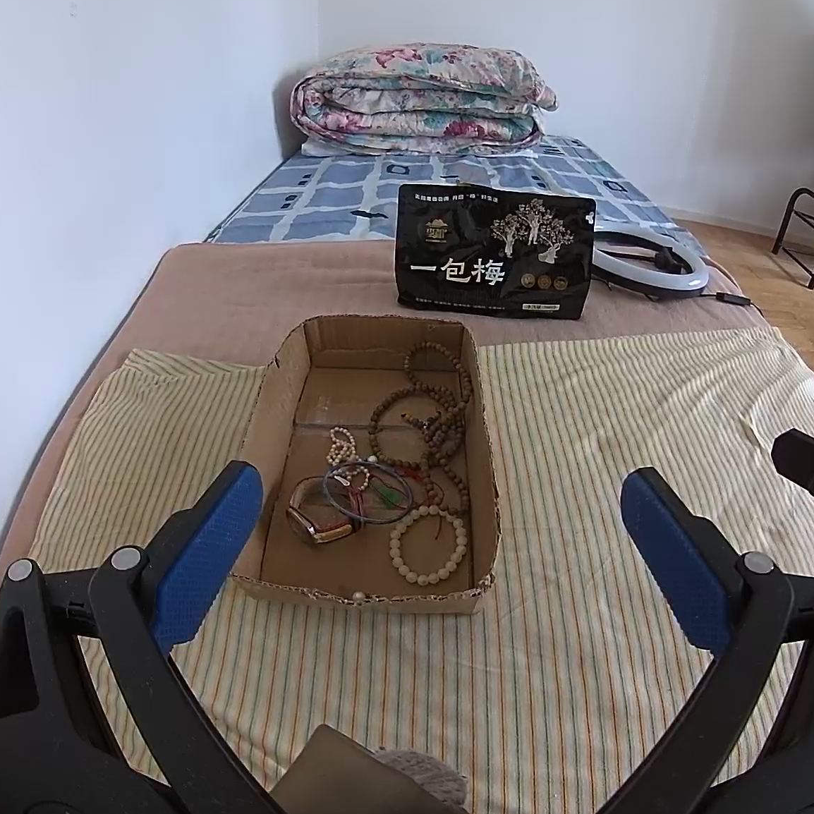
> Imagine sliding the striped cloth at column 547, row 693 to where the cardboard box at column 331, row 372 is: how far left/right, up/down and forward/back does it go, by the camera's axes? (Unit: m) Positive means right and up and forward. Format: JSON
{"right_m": -0.179, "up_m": 0.201, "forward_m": 0.220}
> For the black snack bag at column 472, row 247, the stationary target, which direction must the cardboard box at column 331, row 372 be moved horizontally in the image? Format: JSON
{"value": "right"}
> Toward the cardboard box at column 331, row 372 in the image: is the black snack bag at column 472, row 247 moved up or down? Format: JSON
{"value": "down"}
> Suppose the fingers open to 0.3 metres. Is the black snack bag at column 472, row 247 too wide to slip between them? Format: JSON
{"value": false}
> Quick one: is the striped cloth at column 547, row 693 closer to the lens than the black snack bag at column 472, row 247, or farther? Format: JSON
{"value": "closer"}
